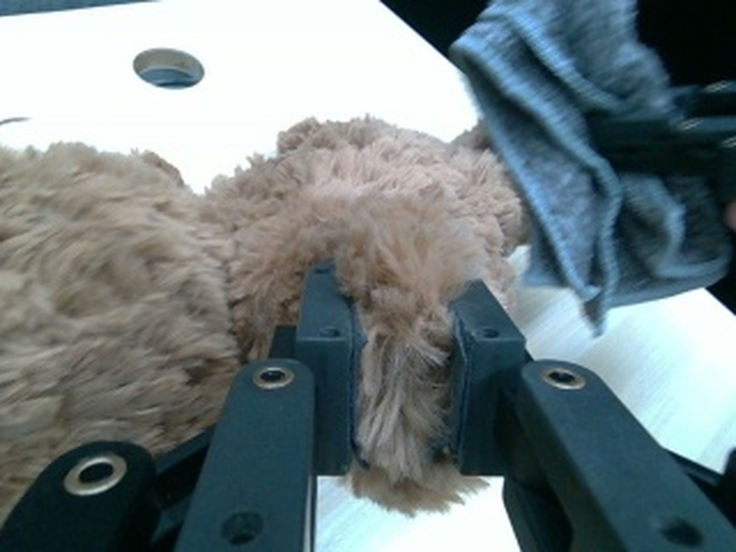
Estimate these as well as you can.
**Give the depth of pixel (231, 396) relative to the camera. Give it in mm. Digits only.**
67

**How do pixel (267, 238) and pixel (571, 300) compare, which is closer to the camera?**
pixel (267, 238)

**Estimate the true distance between pixel (228, 247) and pixel (693, 438). Give it in mm. Digits only.**
313

